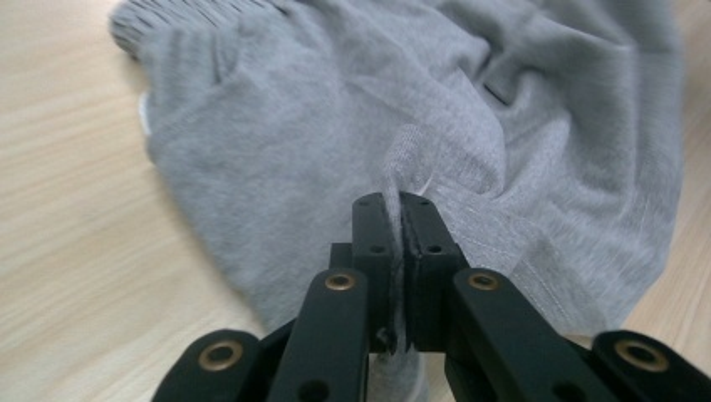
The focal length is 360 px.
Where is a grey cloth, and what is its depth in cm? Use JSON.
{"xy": [495, 106], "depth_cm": 22.2}
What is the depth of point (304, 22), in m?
0.229
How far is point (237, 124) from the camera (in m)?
0.182
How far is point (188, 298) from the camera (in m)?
0.148
